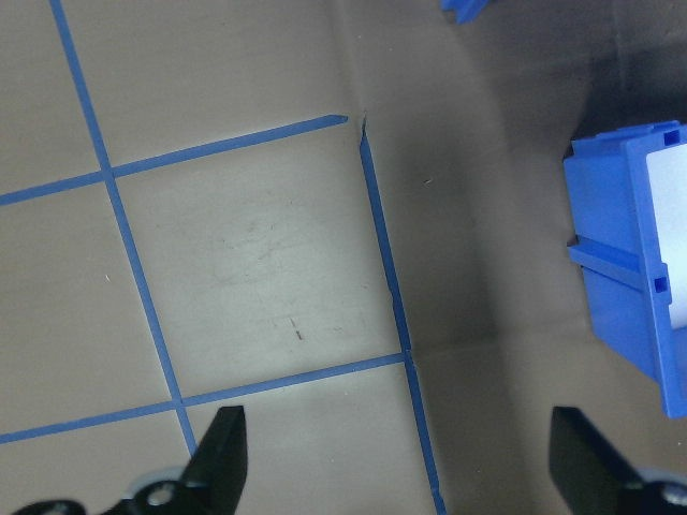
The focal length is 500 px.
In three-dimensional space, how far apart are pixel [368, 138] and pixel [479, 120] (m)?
0.103m
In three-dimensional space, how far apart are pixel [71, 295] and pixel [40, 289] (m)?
0.032m
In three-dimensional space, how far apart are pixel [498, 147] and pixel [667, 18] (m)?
0.181m
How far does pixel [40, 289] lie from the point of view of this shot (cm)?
49.7cm
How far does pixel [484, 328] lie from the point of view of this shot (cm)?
49.5cm
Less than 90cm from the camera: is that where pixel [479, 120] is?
yes
